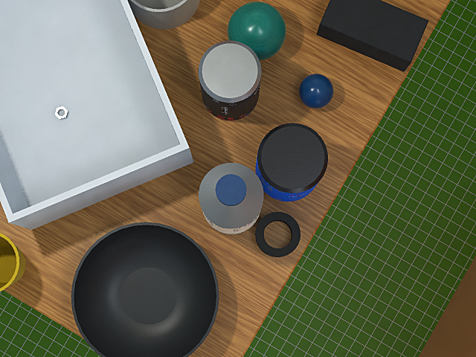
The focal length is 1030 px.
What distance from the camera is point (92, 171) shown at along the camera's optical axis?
1.18m

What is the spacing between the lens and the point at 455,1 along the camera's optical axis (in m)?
2.17

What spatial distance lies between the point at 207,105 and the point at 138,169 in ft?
0.44

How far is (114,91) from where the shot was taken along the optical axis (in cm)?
118.9

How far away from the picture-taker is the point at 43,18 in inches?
47.16

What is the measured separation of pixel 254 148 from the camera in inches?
46.64

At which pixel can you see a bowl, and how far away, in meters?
(145, 293), 1.162 meters

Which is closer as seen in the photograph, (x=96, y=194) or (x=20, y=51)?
(x=96, y=194)

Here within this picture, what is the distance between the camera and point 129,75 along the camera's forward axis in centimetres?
119.1

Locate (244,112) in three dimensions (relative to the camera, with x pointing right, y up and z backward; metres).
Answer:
(0.007, 0.074, -1.153)

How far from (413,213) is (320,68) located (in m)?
0.99

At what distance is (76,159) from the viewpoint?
3.871 feet

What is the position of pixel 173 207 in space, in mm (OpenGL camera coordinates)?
(-74, -34, -1177)

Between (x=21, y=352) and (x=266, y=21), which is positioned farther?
(x=21, y=352)

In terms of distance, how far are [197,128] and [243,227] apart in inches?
6.43

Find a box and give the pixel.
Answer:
[373,30]

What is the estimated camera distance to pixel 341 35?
3.795 ft

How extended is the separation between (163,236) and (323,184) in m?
0.19

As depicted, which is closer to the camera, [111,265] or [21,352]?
[111,265]
